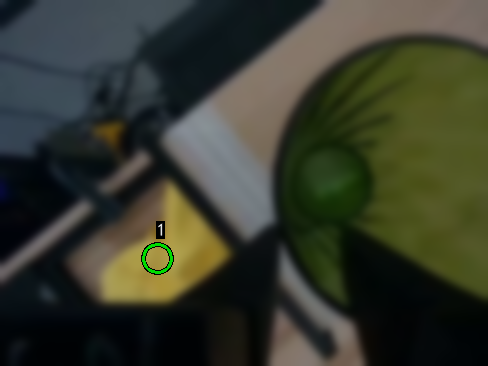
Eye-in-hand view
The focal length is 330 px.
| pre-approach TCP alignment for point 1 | left: 15.3 cm, down: 14.3 cm |
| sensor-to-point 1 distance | 36.1 cm |
